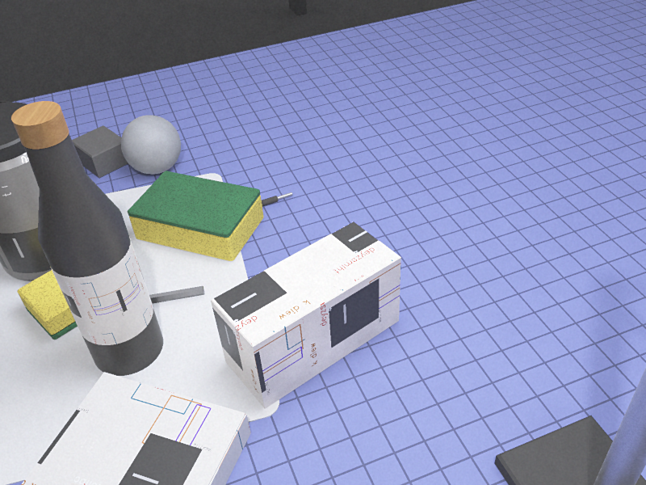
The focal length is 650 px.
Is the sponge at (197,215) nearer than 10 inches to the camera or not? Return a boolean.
False

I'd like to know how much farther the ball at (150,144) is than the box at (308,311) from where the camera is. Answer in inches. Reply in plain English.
How much farther the ball at (150,144) is than the box at (308,311) from the camera: 9.2 inches.

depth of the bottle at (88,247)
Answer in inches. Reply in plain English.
In camera coordinates, the bottle at (88,247) has a depth of 17.7 inches.

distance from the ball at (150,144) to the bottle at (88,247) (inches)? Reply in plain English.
Between the ball at (150,144) and the bottle at (88,247), the distance is 11.3 inches.

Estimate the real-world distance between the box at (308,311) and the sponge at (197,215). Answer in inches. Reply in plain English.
Taking depth into account, the box at (308,311) and the sponge at (197,215) are 8.1 inches apart.

